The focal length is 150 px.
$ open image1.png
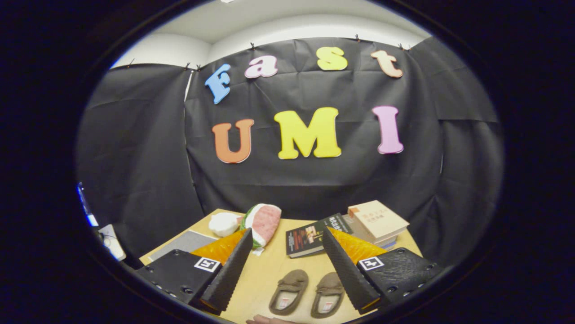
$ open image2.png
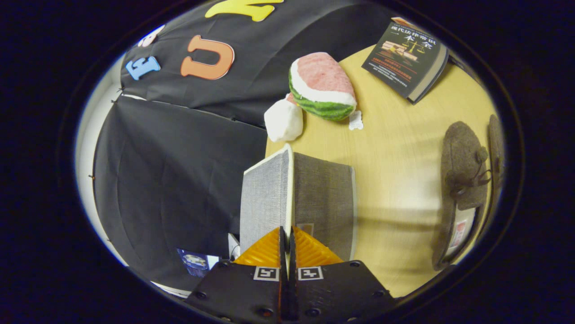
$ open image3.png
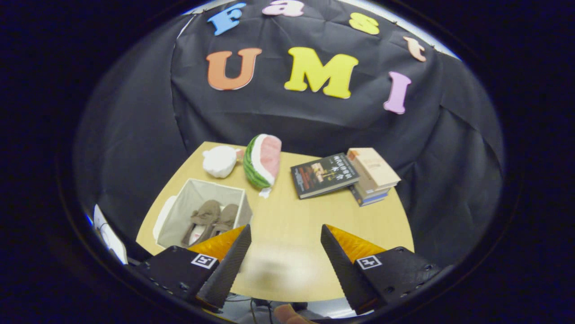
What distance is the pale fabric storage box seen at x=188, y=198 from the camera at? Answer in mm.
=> 355 millimeters
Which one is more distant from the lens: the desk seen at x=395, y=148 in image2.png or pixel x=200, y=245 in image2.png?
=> pixel x=200, y=245 in image2.png
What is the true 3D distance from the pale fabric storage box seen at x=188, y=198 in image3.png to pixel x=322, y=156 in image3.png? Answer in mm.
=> 787 millimeters
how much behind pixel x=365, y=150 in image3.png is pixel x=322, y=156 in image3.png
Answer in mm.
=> 238 millimeters
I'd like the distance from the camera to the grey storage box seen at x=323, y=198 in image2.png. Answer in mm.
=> 200 millimeters
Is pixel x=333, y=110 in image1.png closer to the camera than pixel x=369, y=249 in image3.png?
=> no
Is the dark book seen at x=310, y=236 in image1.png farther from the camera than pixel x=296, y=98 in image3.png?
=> no
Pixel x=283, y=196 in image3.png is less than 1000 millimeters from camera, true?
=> yes
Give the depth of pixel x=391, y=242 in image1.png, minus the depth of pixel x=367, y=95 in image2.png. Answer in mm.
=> 66 millimeters
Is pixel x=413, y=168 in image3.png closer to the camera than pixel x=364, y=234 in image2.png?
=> no
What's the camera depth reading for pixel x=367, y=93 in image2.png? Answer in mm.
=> 285 millimeters
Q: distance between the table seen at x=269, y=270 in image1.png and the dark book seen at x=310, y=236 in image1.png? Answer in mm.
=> 225 millimeters
